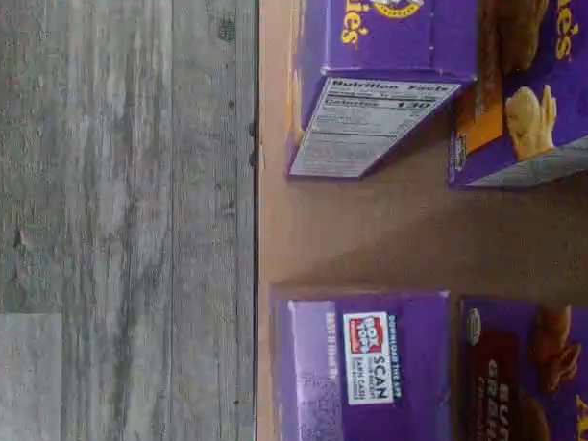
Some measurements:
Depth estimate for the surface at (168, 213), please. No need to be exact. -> 0.44 m
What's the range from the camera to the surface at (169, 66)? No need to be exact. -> 0.44 m
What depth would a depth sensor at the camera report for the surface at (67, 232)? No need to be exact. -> 0.43 m
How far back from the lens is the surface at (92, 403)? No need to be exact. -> 0.42 m
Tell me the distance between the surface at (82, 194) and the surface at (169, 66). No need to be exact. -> 0.12 m
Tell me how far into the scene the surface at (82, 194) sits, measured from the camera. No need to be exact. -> 0.43 m
